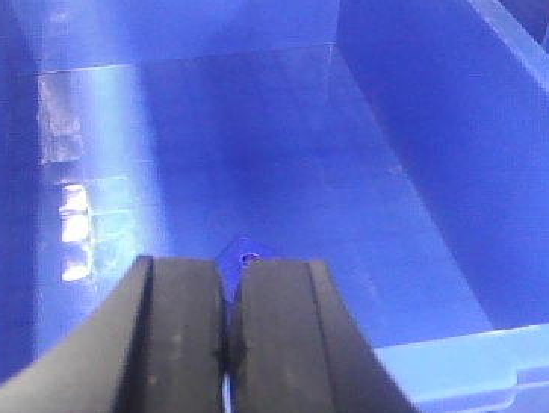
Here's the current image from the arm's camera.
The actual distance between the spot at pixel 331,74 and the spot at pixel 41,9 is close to 10.4 inches.
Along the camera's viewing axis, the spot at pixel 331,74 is 27.0 inches out.
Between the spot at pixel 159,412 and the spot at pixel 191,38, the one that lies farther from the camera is the spot at pixel 191,38.
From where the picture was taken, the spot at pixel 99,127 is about 24.5 inches away.
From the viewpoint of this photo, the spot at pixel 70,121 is 24.6 inches away.
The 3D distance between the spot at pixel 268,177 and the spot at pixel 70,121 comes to 7.1 inches.
